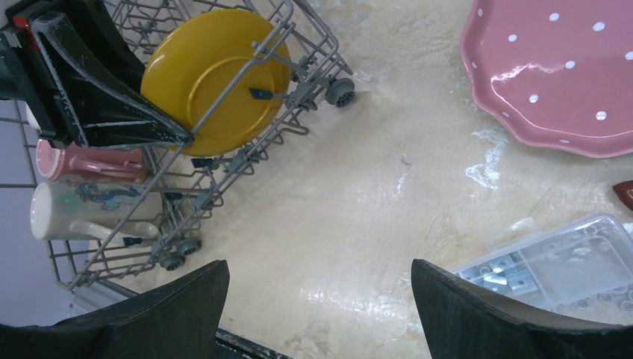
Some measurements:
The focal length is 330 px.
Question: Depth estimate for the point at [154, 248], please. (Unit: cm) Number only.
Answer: 47.4

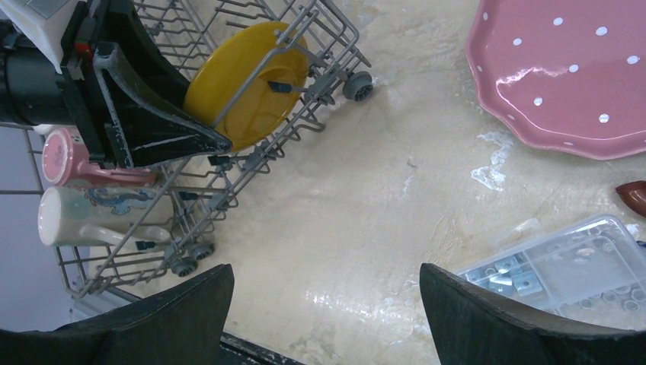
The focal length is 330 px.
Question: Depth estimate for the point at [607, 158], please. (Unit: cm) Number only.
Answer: 23.7

